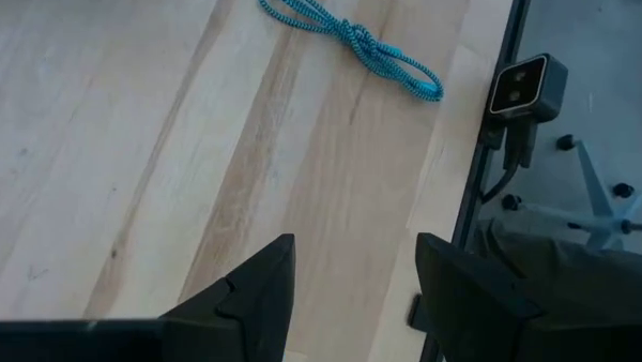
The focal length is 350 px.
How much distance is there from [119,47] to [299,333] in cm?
22.2

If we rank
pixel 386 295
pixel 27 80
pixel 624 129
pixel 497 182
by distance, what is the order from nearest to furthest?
pixel 27 80, pixel 386 295, pixel 497 182, pixel 624 129

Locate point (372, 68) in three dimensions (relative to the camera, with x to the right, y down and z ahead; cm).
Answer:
(4.0, -8.7, 26.8)

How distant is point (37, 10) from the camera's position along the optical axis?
0.677 ft

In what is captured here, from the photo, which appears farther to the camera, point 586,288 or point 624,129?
point 624,129

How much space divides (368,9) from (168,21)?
5.92 inches

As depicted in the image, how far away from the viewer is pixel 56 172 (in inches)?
7.98

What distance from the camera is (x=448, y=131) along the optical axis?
29.1cm

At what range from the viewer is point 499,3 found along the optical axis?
0.320m

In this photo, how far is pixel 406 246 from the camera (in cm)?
27.0

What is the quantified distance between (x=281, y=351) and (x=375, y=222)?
0.602 feet

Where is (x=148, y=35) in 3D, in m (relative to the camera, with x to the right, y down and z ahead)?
(-0.112, -0.094, 0.224)

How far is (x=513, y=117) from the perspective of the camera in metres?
0.280

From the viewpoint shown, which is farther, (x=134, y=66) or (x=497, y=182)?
(x=497, y=182)

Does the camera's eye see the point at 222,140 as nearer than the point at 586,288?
Yes

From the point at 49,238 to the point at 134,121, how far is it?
83 millimetres

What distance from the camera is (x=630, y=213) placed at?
1395 millimetres

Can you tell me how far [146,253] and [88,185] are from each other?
0.053 m

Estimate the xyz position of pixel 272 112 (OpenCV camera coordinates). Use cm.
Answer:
(-3.4, -4.8, 24.6)

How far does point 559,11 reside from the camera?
1.597m

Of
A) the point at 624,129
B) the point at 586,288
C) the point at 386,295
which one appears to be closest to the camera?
the point at 386,295

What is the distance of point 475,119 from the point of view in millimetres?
301

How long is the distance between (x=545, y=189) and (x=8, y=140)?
1724 mm
